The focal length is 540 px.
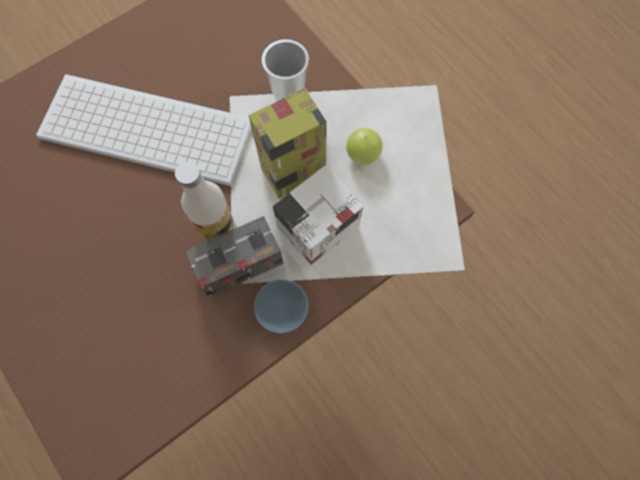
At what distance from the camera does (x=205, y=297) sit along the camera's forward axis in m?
0.868

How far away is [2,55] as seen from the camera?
7.015 feet

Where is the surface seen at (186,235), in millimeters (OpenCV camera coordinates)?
(-223, -8, 901)

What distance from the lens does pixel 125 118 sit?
954 millimetres

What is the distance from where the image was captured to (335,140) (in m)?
0.956

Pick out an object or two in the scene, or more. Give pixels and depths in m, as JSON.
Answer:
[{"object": "cup", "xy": [285, 65], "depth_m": 0.945}, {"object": "box", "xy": [235, 256], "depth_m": 0.813}]

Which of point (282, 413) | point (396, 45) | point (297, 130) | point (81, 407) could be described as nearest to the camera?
point (297, 130)

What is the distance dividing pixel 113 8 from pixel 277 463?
6.143 ft

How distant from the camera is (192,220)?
0.777 m

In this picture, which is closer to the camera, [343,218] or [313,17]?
[343,218]

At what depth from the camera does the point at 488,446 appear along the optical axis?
168.2 cm

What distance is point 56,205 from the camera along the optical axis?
0.918 m

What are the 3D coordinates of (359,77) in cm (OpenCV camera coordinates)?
(15.4, -63.5, 210.4)

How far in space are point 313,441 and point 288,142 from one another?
47.42 inches

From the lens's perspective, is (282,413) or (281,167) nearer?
(281,167)

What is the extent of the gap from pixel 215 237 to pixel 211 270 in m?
0.052

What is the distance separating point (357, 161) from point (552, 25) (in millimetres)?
1710

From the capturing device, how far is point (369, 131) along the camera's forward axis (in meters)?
0.898
